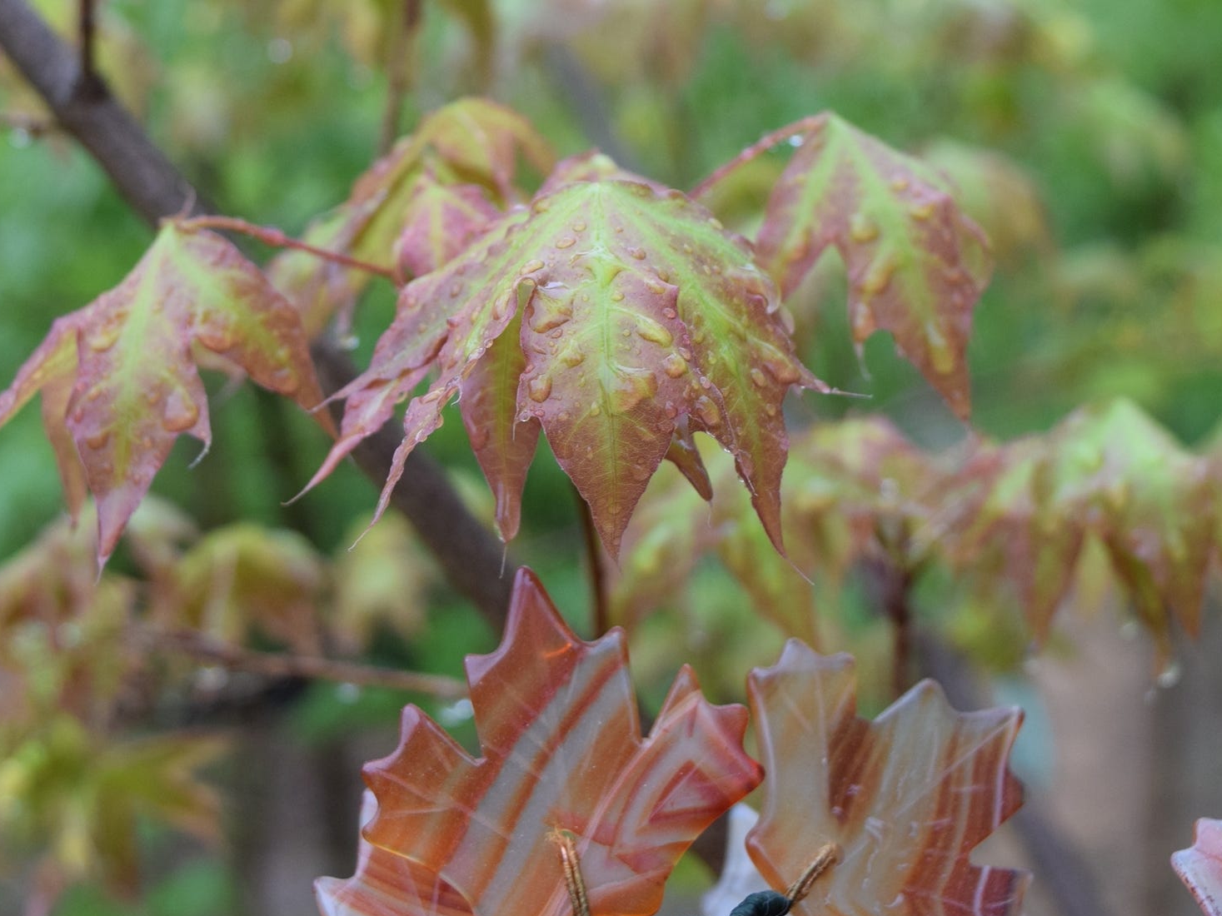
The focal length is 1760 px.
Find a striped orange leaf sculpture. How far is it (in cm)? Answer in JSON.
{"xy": [558, 778], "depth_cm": 19.0}
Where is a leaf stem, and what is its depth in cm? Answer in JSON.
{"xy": [281, 241], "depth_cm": 23.1}
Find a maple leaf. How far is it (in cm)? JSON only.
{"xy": [591, 347], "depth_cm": 19.0}
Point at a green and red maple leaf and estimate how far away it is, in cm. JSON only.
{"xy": [151, 370], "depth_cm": 22.1}
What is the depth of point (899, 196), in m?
0.24
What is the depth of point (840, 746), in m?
0.20
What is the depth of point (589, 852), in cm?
19.0
